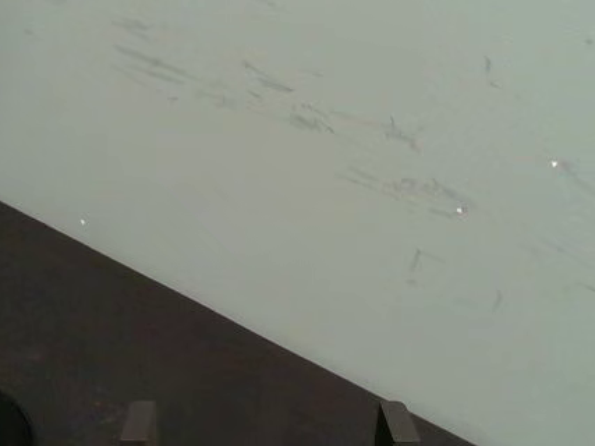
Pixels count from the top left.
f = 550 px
Question: For the log: distance between the spot at 517,176 and the spot at 539,126 (mm)? A rough figure will do.
Answer: Around 35 mm.

Question: For the log: distance between the spot at 349,269 and the spot at 63,124 (mm)? A rough figure will do.
Answer: Around 260 mm.

Question: For the log: distance between the spot at 218,347 and the spot at 308,25 (mm)? A rough figure will do.
Answer: Around 241 mm.

Question: In this picture, how far from the camera is the spot at 63,124 (mm)? A rough figure will do.
Answer: Around 439 mm.

